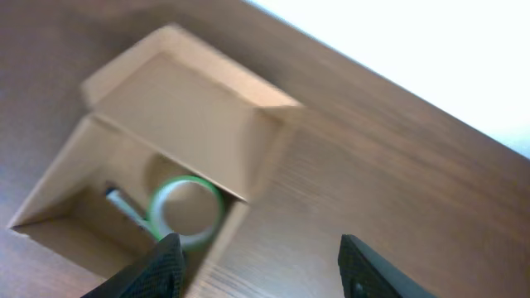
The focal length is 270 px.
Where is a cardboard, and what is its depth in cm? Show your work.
Position in the image: (188, 117)
Opposite edges: (98, 274), (218, 52)
Apparent span = √((218 - 98)² + (274 - 52)²) = 252 px
True span ≈ 28.6 cm
Distance from the camera = focal length × true span / apparent span = 270 × 28.6 / 252 = 30.6 cm
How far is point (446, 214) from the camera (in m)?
0.449
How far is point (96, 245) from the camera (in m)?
0.326
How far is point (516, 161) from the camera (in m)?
0.487
